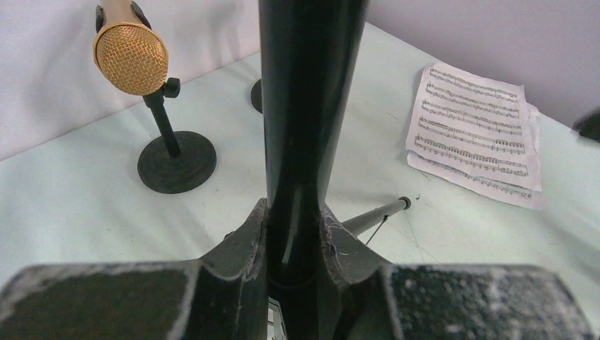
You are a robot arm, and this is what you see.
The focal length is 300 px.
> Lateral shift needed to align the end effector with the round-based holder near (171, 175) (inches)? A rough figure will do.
Left: 7in.
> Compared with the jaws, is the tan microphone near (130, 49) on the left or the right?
Left.
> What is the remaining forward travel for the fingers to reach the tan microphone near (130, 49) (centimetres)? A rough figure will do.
11cm.
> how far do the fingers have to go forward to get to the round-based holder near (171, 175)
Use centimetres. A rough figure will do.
19cm.
